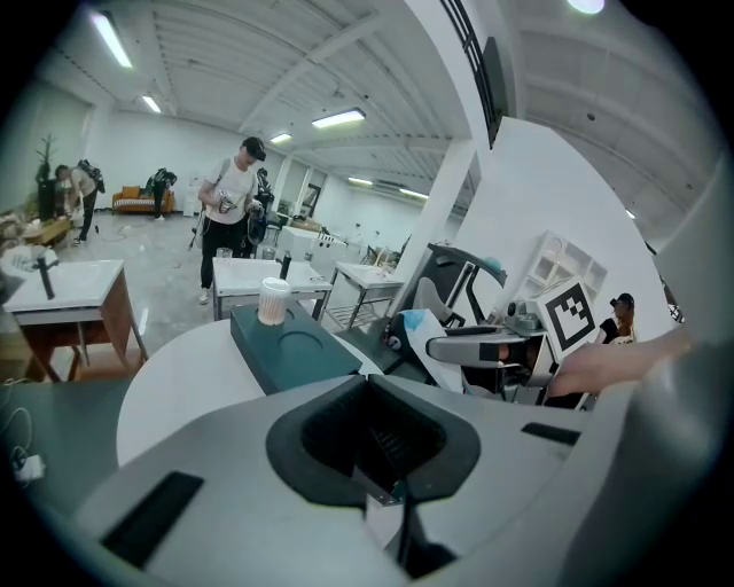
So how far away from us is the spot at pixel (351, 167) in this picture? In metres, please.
roughly 5.351 m
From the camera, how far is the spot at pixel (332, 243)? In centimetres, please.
roughly 437.5 cm
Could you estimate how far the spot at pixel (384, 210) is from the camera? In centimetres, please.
roughly 572.9 cm
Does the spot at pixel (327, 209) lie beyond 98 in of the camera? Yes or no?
yes
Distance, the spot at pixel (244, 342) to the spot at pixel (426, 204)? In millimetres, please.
roughly 2277 mm
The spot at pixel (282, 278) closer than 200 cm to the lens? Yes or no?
yes
